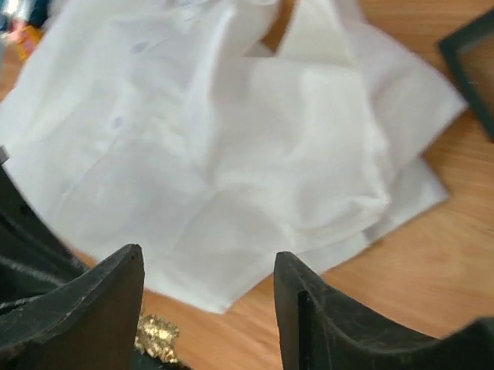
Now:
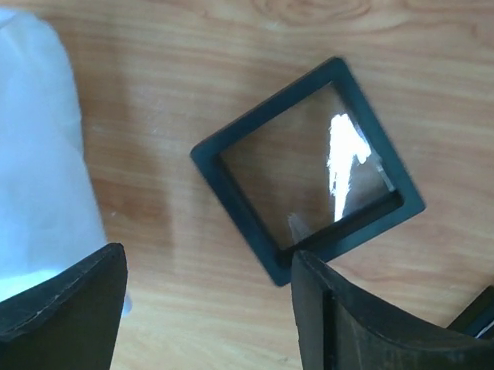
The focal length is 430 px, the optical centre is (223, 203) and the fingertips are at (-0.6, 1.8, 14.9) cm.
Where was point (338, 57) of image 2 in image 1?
out of view
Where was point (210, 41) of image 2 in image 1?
out of view
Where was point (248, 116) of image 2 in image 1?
[471, 24]
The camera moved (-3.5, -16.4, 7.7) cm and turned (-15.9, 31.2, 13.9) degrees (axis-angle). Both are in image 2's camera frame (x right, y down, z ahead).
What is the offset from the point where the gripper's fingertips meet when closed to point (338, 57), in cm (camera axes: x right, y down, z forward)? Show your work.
In image 1: out of view, so can't triangulate
Estimated depth: about 15.6 cm
Right of the camera = (x - centre x) * depth / focal length = (338 - 223) * 15.6 / 430 = 4.2 cm
Down from the camera = (y - centre y) * depth / focal length = (57 - 203) * 15.6 / 430 = -5.3 cm
Offset = (right, down, depth) - fingertips = (4.2, -5.3, 15.6) - (-0.6, 1.8, 14.9) = (4.8, -7.1, 0.7) cm
Is that point where the fingertips would close? no
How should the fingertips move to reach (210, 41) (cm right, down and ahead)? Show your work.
In image 1: out of view, so can't triangulate
Estimated depth: about 17.7 cm
Right of the camera = (x - centre x) * depth / focal length = (210 - 223) * 17.7 / 430 = -0.5 cm
Down from the camera = (y - centre y) * depth / focal length = (41 - 203) * 17.7 / 430 = -6.7 cm
Offset = (right, down, depth) - fingertips = (-0.5, -6.7, 17.7) - (-0.6, 1.8, 14.9) = (0.1, -8.5, 2.8) cm
Is that point where the fingertips would close? no
